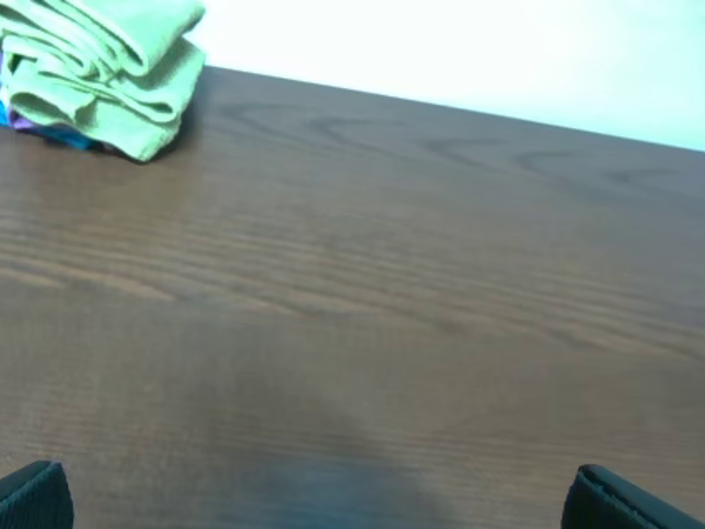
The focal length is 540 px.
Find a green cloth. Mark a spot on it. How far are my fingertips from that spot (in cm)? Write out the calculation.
Where the fingertips would meet: pixel (308, 491), depth ~ 9.5 cm
Green cloth: pixel (103, 64), depth ~ 36.2 cm
Ahead = object depth - fingertip depth = 36.2 - 9.5 = 26.7 cm
Right of the fingertips ~ -14.1 cm
Down from the fingertips ~ -19.3 cm
Distance = sqrt(ahead**2 + right**2 + down**2) = sqrt(26.7**2 + (-14.1)**2 + (-19.3)**2) = 35.8 cm
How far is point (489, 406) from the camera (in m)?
0.30
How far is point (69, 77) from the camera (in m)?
0.36
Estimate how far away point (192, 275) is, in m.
0.34
